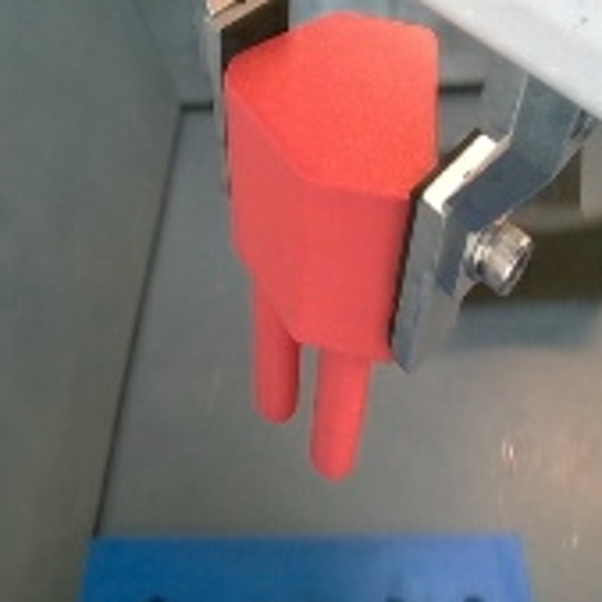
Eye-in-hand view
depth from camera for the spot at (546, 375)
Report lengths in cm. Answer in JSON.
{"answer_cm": 39.7}
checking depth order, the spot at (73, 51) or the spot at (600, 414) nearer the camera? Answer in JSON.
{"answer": "spot at (600, 414)"}
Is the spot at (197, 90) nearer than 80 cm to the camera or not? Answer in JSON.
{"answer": true}
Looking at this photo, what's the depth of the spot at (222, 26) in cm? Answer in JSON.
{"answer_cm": 13.5}
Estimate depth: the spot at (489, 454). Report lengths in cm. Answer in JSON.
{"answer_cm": 36.6}
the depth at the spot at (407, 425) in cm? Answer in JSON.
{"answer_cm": 38.2}
